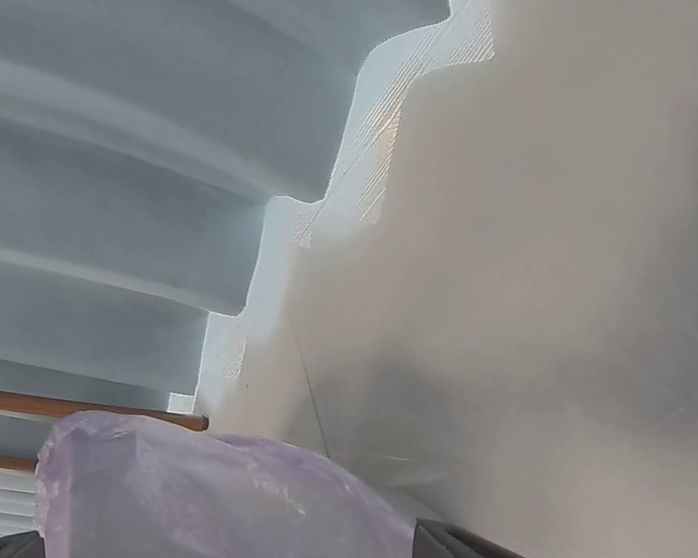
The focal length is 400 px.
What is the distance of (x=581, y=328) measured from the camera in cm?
23.9

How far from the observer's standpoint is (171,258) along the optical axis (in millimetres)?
455

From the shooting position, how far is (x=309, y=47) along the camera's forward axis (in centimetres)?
41.9

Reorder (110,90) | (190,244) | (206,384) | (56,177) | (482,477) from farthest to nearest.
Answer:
(206,384), (190,244), (56,177), (110,90), (482,477)

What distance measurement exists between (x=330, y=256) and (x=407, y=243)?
0.113 meters

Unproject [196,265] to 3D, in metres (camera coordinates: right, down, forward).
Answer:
(-0.186, -0.020, 0.476)

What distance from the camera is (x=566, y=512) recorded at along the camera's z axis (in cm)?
20.3

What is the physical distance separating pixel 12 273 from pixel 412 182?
1.683 ft

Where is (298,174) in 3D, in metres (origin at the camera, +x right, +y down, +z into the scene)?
(-0.050, -0.111, 0.426)

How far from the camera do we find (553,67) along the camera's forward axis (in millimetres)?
302

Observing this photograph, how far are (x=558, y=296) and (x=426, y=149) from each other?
0.652ft

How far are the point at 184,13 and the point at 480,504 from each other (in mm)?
474

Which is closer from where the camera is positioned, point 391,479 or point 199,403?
point 391,479

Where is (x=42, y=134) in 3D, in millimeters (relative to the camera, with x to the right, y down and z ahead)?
(-329, -179, 358)

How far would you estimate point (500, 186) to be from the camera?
31.6 cm

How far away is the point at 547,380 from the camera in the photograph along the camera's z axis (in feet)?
0.801

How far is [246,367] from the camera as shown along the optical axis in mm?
539

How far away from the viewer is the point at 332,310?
1.416ft

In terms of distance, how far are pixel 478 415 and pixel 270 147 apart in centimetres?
30.9

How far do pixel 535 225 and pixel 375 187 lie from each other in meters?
0.192

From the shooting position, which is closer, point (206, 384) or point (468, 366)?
point (468, 366)

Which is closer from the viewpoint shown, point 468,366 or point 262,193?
point 468,366

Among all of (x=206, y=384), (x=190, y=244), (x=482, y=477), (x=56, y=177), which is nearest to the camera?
(x=482, y=477)
